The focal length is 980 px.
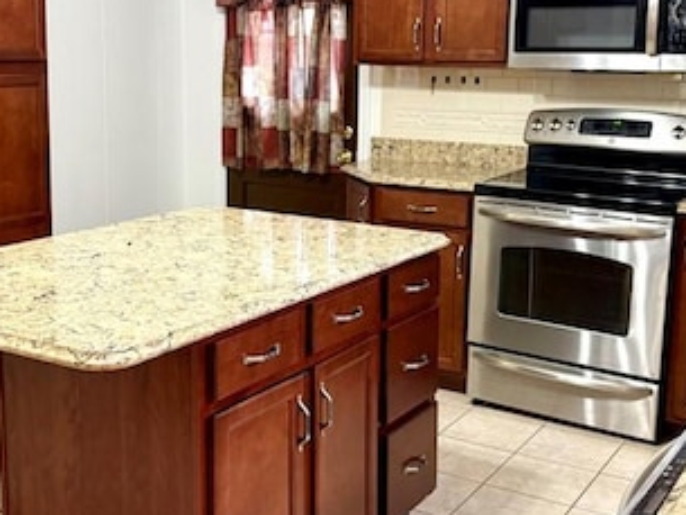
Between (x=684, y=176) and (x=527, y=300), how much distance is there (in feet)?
2.64

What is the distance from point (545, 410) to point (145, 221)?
6.04ft

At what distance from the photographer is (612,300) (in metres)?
3.75

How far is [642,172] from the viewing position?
4043 millimetres

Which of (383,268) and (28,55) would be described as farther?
(28,55)

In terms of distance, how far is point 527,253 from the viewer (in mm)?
3892

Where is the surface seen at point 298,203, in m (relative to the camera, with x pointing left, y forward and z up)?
(0.24, 5.19, 0.29)

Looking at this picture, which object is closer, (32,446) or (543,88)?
(32,446)

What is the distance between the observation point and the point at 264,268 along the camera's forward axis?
2.44m

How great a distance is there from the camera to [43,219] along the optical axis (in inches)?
165

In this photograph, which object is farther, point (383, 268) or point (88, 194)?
point (88, 194)

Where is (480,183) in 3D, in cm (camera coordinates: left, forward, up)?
(-56, 399, 31)

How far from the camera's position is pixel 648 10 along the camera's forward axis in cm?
365

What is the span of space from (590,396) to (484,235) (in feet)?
2.44

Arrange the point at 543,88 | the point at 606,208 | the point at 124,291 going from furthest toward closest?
the point at 543,88 > the point at 606,208 > the point at 124,291

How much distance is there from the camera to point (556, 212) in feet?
12.3

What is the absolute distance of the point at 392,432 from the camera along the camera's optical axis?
2.82m

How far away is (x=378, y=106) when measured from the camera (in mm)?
4767

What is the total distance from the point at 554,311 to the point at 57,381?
2241mm

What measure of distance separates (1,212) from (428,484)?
2094 millimetres

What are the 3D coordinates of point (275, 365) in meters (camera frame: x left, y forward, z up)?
(0.16, 2.24, -0.25)

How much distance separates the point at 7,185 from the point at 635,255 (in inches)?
98.6

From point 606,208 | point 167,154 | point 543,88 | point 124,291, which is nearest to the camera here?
point 124,291
